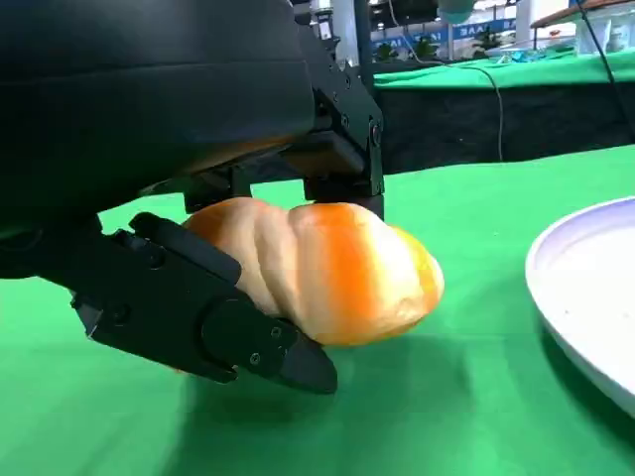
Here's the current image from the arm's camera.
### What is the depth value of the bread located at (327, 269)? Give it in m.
0.115 metres

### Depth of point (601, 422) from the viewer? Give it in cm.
11.8 centimetres

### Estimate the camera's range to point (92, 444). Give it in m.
0.143 metres

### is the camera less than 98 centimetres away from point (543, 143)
yes

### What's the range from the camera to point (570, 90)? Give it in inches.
26.4 inches

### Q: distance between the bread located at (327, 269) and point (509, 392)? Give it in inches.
3.2 inches

